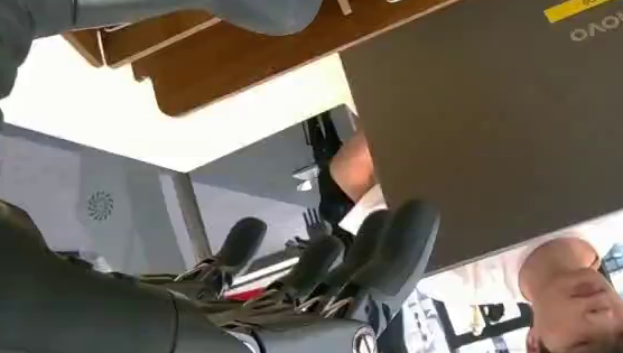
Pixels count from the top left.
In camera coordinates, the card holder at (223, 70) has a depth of 22.0 centimeters.
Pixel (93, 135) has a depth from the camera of 52.7 centimeters.
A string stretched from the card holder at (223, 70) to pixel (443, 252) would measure 16.0 centimeters.
